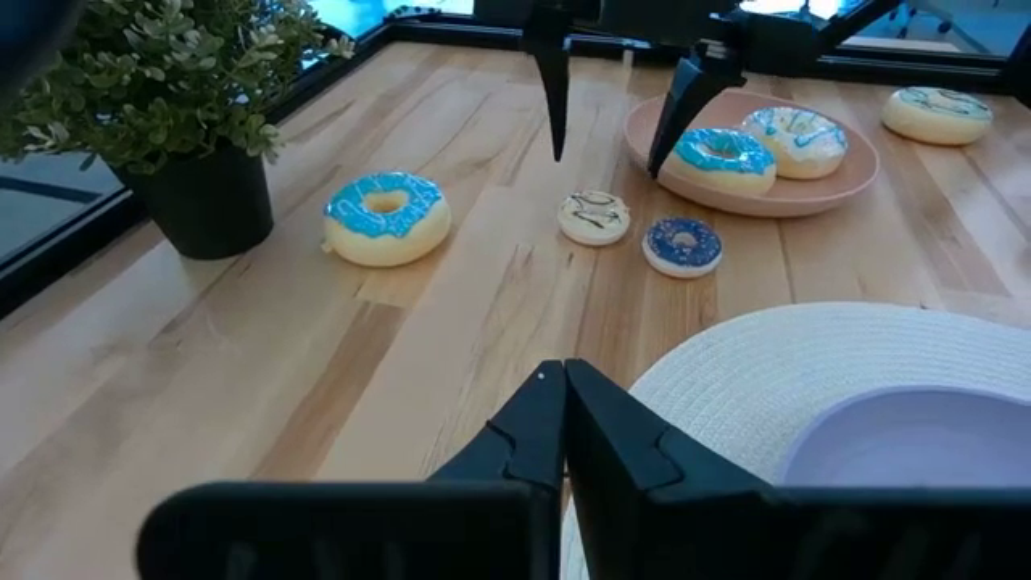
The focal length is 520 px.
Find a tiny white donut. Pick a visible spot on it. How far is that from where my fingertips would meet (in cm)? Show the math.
Where the fingertips would meet: pixel (567, 387), depth ≈ 11.0 cm
Tiny white donut: pixel (803, 137), depth ≈ 39.4 cm
Ahead = object depth - fingertip depth = 39.4 - 11.0 = 28.4 cm
Right of the fingertips ≈ 20.5 cm
Down from the fingertips ≈ -14.0 cm
Total distance = √(ahead² + right² + down²) = √(28.4² + 20.5² + (-14.0)²) = 37.7 cm
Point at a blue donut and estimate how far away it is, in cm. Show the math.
Position in the image: (366, 223)
Edges: (327, 205), (432, 205)
Size in the image = 432 - 327 = 105 px
Real size ≈ 6.6 cm
Depth = focal length × real size / size in the image = 520 × 6.6 / 105 = 32.7 cm
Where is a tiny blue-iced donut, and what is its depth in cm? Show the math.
Position in the image: (682, 244)
Edges: (643, 248), (720, 248)
Size in the image = 720 - 643 = 77 px
Real size ≈ 4.7 cm
Depth = focal length × real size / size in the image = 520 × 4.7 / 77 = 31.7 cm
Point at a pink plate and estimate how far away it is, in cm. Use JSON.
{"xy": [796, 198], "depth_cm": 38.1}
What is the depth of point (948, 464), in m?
0.220
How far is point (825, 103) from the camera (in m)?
0.529
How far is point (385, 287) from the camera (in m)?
0.317
